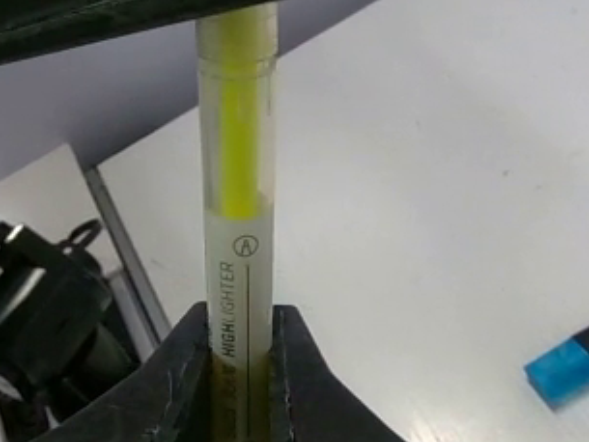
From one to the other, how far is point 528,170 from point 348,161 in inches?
5.45

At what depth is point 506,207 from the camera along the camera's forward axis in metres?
0.526

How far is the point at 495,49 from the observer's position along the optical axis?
2.083 ft

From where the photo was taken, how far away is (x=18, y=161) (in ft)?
2.346

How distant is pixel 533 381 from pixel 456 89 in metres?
0.272

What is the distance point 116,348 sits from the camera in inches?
19.51

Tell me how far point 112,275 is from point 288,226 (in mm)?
146

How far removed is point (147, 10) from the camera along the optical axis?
0.085 meters

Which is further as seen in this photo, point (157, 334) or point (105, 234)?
point (105, 234)

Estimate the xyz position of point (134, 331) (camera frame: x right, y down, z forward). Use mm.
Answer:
(-119, 82, 557)

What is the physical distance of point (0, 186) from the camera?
715 mm

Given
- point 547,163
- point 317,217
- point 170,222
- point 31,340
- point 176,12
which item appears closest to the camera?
point 176,12

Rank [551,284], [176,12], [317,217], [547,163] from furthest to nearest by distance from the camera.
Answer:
[317,217] → [547,163] → [551,284] → [176,12]

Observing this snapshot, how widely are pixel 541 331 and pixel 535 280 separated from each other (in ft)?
0.122

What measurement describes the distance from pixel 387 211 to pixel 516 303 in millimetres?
123

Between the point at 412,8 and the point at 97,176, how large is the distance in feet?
1.082

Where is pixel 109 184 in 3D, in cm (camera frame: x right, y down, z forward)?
(-16.7, -3.3, 67.9)

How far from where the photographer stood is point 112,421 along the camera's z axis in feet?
0.284

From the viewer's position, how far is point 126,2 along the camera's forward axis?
0.285 feet

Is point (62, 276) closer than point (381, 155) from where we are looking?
Yes

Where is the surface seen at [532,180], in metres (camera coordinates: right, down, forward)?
(0.165, -0.028, 0.533)

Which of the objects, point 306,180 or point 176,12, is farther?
point 306,180

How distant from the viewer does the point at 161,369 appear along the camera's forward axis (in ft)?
0.346
